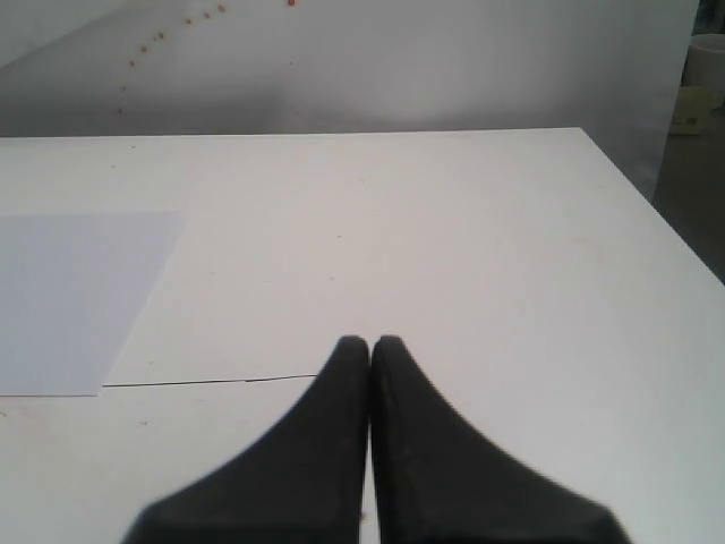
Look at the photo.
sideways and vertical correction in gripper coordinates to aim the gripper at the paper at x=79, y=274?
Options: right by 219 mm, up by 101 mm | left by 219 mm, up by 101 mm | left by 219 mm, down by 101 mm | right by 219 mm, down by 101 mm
left by 219 mm, down by 101 mm
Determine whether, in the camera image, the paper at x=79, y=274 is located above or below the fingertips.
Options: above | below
above
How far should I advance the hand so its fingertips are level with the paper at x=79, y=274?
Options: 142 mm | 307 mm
307 mm
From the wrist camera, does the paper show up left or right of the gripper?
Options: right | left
left
